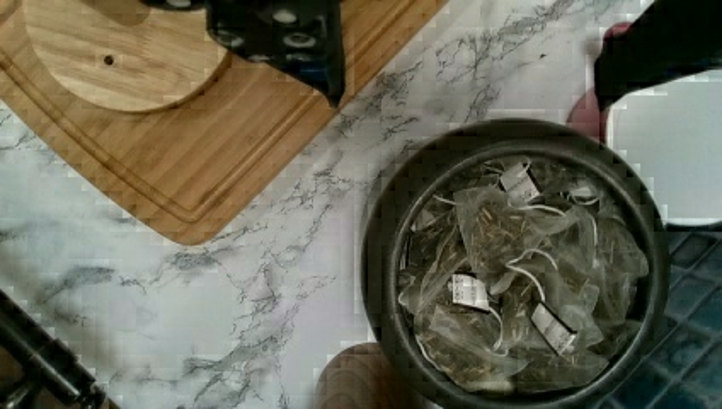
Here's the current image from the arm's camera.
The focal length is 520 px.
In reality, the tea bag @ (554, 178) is 0.017 metres wide.
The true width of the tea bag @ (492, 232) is 0.030 metres.
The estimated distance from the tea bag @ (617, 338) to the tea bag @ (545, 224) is 0.073 metres.
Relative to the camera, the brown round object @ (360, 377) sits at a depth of 0.352 metres.
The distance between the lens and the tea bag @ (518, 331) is 0.250 metres.
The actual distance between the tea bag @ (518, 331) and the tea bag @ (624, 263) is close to 0.062 metres.
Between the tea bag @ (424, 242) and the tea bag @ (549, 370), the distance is 0.089 metres.
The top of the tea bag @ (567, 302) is 0.187 metres above the work surface.
